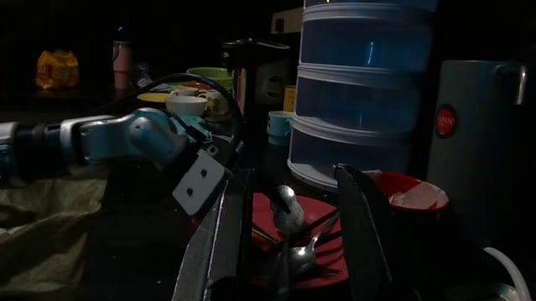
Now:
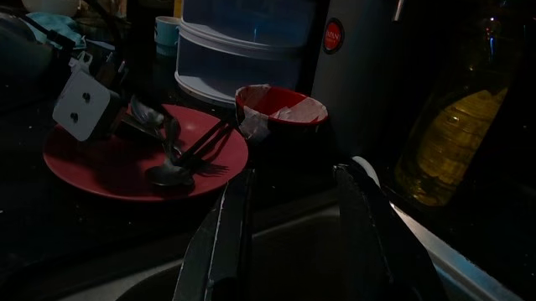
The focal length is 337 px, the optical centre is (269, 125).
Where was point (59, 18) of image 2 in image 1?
[192, 118]
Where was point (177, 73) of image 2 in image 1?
[290, 161]
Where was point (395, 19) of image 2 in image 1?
[518, 103]
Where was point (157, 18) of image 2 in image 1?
[270, 113]
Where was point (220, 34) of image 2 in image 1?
[329, 125]
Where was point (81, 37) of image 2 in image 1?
[209, 132]
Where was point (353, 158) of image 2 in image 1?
[485, 249]
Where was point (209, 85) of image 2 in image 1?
[320, 172]
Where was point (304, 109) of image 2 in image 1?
[420, 194]
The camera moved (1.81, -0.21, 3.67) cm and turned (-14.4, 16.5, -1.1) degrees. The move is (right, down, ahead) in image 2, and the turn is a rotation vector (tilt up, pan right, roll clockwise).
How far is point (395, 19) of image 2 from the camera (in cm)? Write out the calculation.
In image 1: (518, 103)
Lens distortion: small
Corrected for the turn = (518, 103) rotated by (14.4, -16.5, 1.1) degrees = (399, 28)
Parallax in y = 28 - 19 = 9 px, too small to triangulate
Estimated depth ≈ 31.6 cm
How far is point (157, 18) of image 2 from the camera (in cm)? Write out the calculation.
In image 1: (270, 113)
Lens distortion: small
Corrected for the turn = (270, 113) rotated by (14.4, -16.5, 1.1) degrees = (169, 22)
Parallax in x = 169 - 157 = 12 px
Pixels from centre = 169 - 269 = -100 px
Depth = (focal length * move right - pixels from centre * move ahead) / parallax = (337 * 1.81 - (-100) * 3.67) / 12 = (609.97 - (-367)) / 12 = 976.97 / 12 = 81.4 cm
